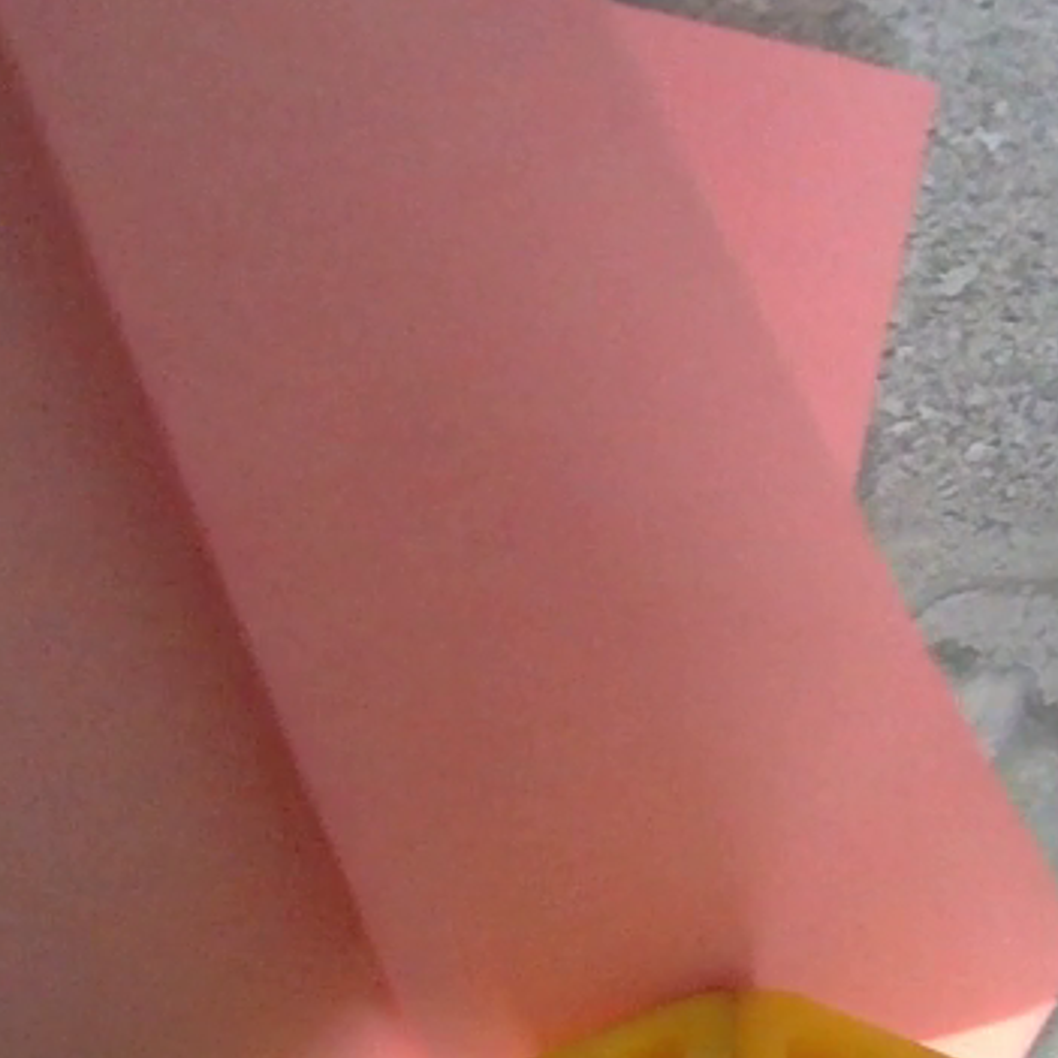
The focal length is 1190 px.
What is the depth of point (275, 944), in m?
0.08
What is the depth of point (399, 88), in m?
0.06
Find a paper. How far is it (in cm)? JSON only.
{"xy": [628, 739], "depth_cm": 8.1}
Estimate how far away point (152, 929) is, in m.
0.07
